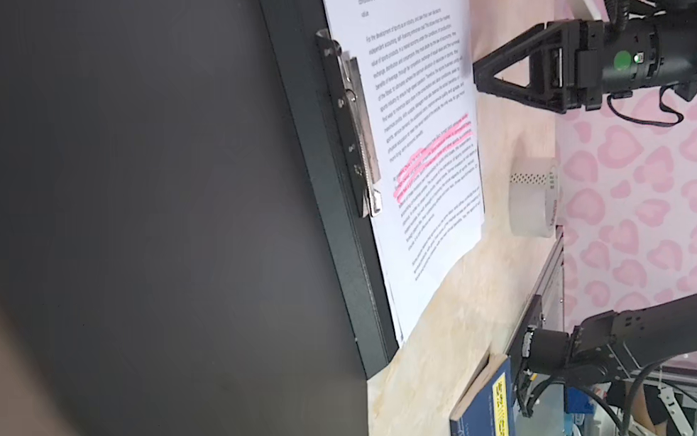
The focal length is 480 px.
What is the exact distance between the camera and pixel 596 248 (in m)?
0.871

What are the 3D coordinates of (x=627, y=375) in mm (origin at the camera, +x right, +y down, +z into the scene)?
(359, 189, 545)

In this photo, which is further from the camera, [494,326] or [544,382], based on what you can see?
[544,382]

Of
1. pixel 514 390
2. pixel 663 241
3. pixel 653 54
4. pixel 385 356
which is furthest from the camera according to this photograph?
pixel 663 241

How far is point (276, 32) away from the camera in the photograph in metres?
0.244

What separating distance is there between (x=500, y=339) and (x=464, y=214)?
21.7cm

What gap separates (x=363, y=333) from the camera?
0.309m

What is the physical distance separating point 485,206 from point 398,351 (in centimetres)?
21.2

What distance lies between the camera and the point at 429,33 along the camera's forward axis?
0.375 metres

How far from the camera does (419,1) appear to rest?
1.180 ft

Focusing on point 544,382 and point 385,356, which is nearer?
point 385,356

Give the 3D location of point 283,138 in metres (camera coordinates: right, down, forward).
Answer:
(-0.029, -0.035, 0.250)

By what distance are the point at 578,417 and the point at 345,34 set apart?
1.142 metres

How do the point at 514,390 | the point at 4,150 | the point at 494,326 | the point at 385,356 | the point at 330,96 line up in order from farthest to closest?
the point at 514,390, the point at 494,326, the point at 385,356, the point at 330,96, the point at 4,150

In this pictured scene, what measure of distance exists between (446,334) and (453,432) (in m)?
0.103

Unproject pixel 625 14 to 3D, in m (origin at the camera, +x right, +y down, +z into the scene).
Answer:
(0.226, -0.156, 0.371)

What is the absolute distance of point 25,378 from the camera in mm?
167

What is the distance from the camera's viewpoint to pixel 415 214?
0.362m

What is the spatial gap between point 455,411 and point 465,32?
0.337 m

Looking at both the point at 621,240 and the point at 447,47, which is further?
the point at 621,240

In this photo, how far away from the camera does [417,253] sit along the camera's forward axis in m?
0.368

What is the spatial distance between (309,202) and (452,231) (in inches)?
7.55

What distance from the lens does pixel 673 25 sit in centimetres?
37.3
